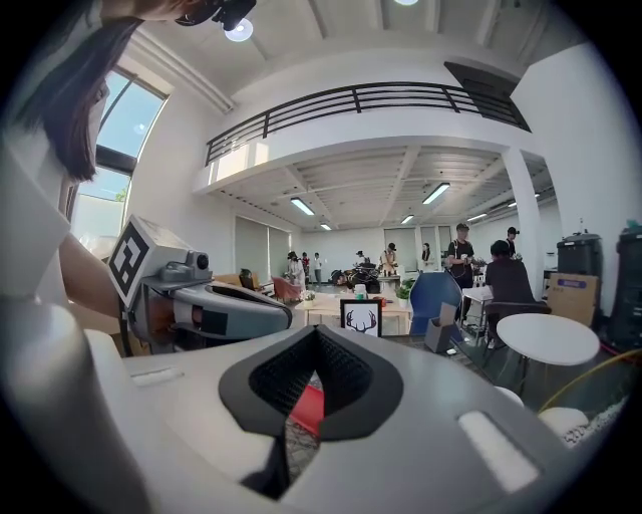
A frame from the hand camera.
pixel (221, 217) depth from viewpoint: 306.5 centimeters.
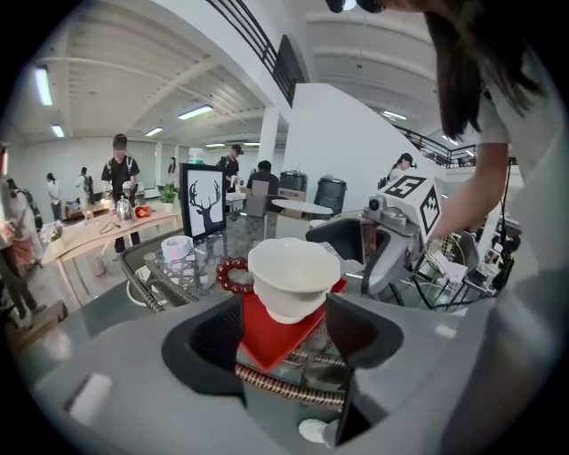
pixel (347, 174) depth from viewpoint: 268.7 centimeters.
